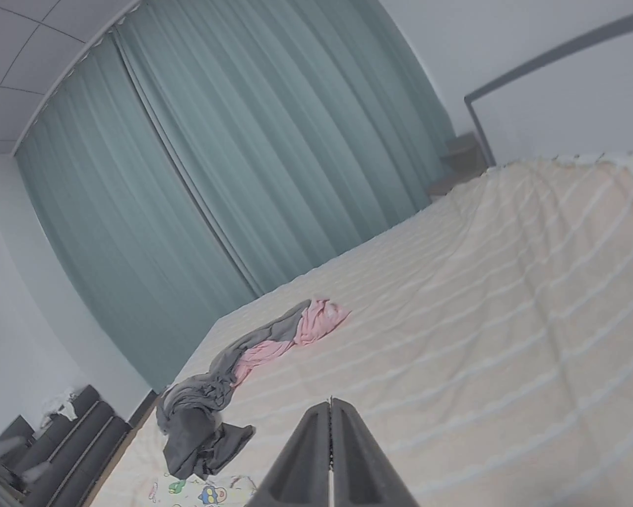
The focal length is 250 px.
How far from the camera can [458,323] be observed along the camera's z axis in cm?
46.7

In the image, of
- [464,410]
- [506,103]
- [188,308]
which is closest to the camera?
[464,410]

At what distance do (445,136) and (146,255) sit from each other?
91.80 inches

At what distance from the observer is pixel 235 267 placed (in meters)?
1.756

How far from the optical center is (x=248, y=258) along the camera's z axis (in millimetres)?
1741

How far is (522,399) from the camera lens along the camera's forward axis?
0.833ft

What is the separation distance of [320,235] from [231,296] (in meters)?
0.785

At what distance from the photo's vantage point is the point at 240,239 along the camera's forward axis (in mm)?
1709

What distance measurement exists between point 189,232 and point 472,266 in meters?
1.713

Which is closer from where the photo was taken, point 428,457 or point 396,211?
point 428,457

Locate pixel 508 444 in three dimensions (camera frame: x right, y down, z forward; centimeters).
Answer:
(23.6, 23.0, 21.1)

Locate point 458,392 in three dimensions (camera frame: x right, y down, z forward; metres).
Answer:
(0.224, 0.216, 0.331)

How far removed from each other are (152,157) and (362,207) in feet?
4.940

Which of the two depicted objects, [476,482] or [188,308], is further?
[188,308]

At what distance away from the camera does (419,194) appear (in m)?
1.670

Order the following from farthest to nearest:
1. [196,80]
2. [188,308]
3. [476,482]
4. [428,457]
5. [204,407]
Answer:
1. [188,308]
2. [196,80]
3. [204,407]
4. [428,457]
5. [476,482]

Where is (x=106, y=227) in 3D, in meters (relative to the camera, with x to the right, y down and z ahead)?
(-1.679, -0.234, 1.695)

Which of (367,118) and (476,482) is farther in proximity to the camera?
(367,118)

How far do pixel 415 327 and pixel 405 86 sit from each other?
5.280 feet

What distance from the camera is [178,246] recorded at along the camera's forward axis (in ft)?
5.662

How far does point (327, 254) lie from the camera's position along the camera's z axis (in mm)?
1723

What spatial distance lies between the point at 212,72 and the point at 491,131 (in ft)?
5.687

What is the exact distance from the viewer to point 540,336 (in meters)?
0.318
